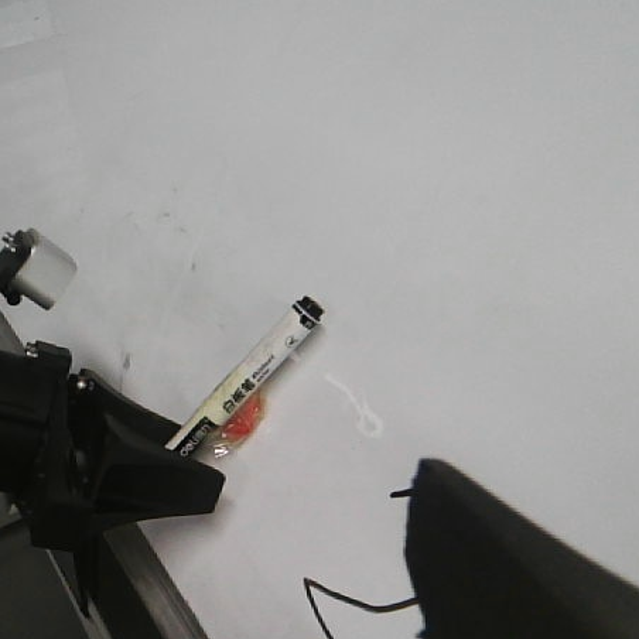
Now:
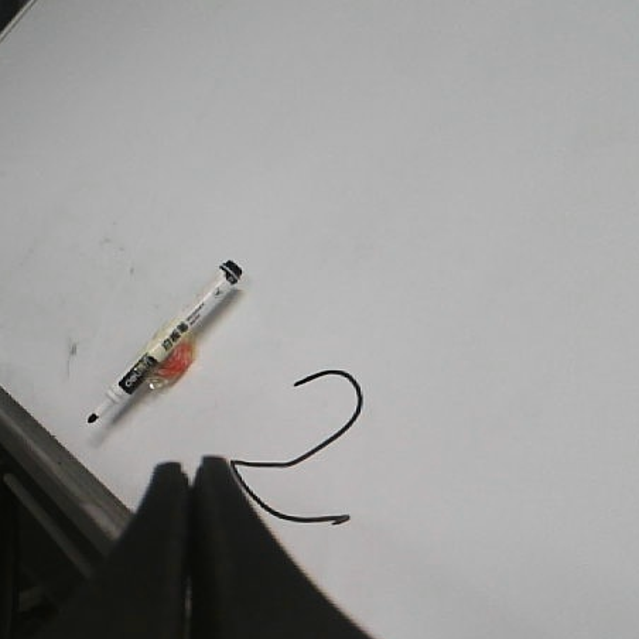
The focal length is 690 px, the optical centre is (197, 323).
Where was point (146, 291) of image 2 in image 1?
[209, 302]
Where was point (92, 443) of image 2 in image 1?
hidden
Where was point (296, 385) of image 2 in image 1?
[392, 496]
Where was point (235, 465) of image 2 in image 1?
[309, 587]
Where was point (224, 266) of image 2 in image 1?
[298, 306]
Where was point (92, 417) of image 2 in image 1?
hidden
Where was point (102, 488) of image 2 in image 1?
[156, 560]
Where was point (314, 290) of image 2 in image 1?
[424, 358]
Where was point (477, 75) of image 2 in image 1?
out of view
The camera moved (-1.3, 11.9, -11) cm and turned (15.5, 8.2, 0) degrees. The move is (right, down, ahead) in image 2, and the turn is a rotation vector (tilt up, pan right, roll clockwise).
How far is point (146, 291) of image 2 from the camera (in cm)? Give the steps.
Same point in image 1: (209, 302)
Lens distortion: small
Without the rotation = (209, 302) rotated by (-15.5, -8.2, 0) degrees = (108, 493)
Parallax in y = 493 - 291 = 202 px
Pixels from centre = 493 - 323 = 170 px
Depth = (focal length * move down - pixels from centre * move ahead) / parallax = (690 * 11.9 - 170 * (-11)) / 202 = (8211 - (-1870)) / 202 = 10081 / 202 = 49.9 cm
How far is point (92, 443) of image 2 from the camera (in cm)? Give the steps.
Same point in image 1: hidden, so can't triangulate
Estimated depth ≈ 45.3 cm
